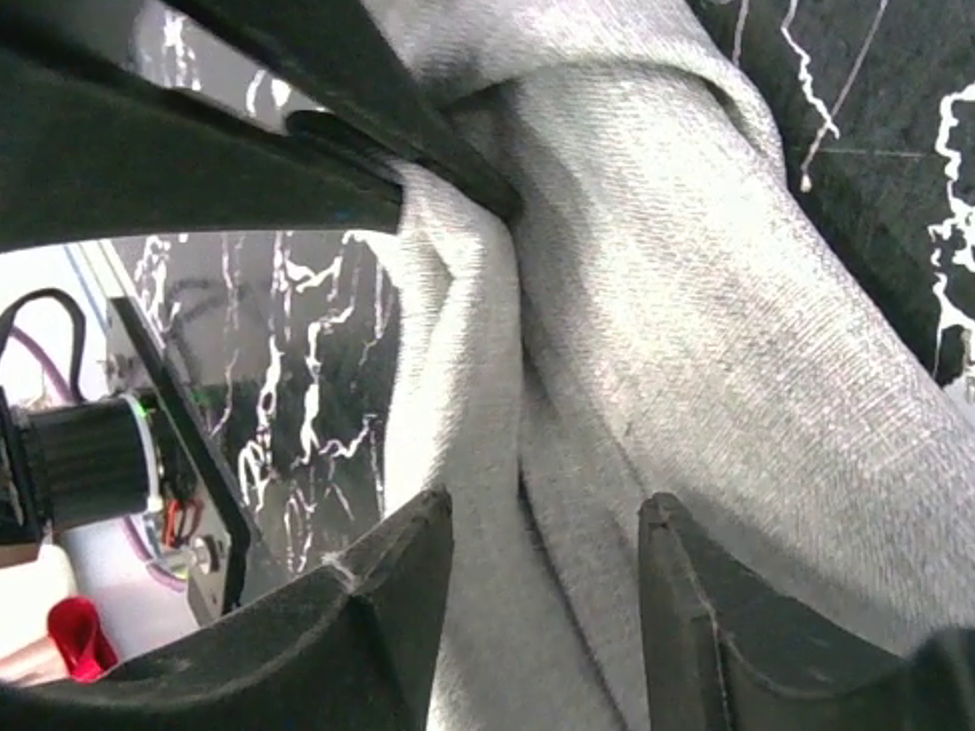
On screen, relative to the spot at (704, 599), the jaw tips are higher.
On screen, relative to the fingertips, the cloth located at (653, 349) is higher.
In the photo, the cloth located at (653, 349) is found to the right of the gripper.
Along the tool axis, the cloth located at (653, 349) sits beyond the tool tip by 0.027 meters.
